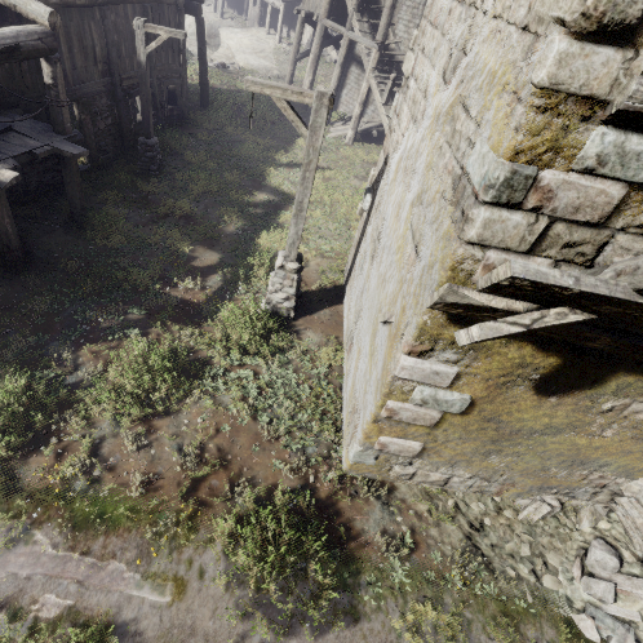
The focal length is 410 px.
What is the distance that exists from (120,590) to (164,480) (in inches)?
61.5

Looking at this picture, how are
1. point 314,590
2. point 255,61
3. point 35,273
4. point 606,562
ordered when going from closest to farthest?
point 314,590, point 606,562, point 35,273, point 255,61

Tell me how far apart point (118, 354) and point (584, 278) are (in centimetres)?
848

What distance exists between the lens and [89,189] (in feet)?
41.5

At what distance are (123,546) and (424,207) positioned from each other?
621 cm

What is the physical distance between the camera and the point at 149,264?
1093 cm

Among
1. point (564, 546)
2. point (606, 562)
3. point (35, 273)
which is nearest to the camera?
point (606, 562)

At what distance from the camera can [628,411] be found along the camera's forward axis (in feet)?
18.6

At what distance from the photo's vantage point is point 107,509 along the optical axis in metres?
6.17

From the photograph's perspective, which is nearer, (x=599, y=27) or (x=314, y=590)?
(x=599, y=27)

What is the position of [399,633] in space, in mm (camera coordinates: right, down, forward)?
(981, 4024, 5746)

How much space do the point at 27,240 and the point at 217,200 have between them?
5.96 m

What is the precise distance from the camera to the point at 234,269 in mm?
11501

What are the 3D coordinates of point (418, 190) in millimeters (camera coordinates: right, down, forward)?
(1317, -1818, 5691)

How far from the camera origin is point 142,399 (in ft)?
25.2

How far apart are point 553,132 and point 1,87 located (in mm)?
12682

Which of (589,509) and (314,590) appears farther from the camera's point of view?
(589,509)

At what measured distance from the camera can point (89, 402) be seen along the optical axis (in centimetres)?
728

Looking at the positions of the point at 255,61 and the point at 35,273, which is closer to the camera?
the point at 35,273

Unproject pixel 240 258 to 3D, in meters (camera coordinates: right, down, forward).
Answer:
(-2.33, -1.81, 11.50)

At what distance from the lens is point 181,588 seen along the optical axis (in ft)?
18.4

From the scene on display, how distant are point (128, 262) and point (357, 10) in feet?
53.0

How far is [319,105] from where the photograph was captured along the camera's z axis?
6826 mm
